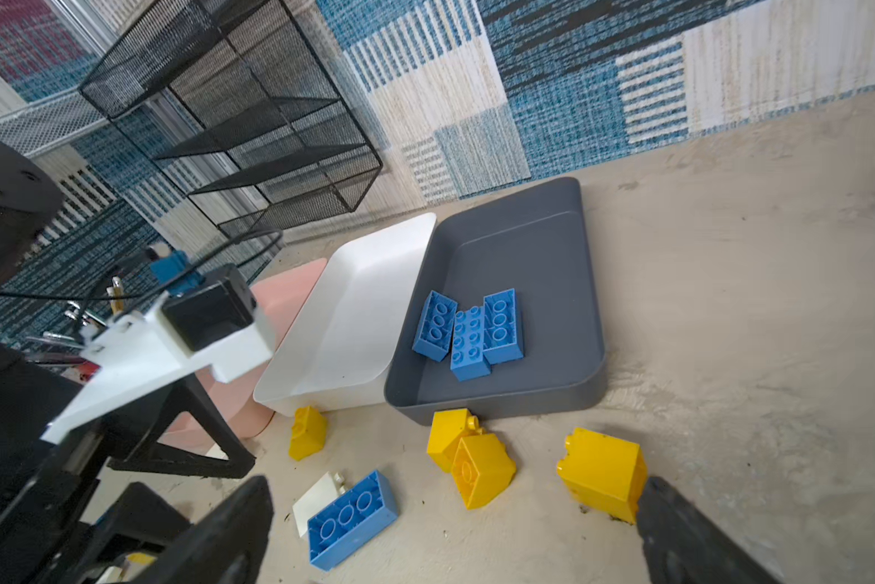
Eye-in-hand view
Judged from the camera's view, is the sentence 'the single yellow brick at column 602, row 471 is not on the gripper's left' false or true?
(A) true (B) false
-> (A)
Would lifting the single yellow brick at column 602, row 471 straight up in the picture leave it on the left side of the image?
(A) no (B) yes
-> (A)
